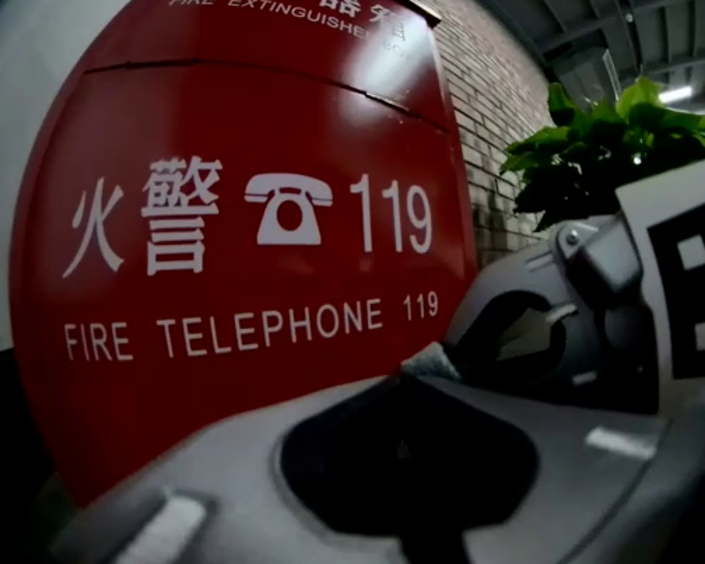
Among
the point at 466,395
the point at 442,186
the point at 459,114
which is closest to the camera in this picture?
the point at 466,395

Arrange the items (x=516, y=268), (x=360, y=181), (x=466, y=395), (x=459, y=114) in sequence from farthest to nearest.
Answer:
(x=459, y=114)
(x=360, y=181)
(x=516, y=268)
(x=466, y=395)

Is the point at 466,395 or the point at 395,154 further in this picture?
the point at 395,154

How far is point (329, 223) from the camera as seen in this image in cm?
11.8

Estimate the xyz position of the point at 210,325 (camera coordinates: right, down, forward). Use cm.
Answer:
(-6.8, 2.1, 9.5)

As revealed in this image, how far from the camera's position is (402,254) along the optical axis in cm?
13.6

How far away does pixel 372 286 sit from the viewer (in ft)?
0.42

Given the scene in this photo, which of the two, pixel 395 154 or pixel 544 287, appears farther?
pixel 395 154

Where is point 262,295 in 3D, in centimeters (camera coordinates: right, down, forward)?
(-4.5, 0.7, 10.4)

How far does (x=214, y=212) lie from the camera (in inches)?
3.75

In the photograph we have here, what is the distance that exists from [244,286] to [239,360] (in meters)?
0.04

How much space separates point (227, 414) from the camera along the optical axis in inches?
3.71

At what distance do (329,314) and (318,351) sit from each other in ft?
0.07

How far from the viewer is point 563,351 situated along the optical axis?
2.70 inches

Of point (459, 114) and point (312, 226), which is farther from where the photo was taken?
point (459, 114)

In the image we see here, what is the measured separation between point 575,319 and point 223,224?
175mm

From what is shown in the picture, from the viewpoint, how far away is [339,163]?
0.393 ft

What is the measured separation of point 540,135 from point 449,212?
0.54 metres

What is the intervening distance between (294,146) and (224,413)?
0.15 metres

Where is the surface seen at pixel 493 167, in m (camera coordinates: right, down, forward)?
(0.418, -0.356, 0.501)

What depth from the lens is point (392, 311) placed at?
13.2 cm

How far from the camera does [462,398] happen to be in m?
0.07

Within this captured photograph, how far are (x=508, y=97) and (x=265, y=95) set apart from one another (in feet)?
3.83
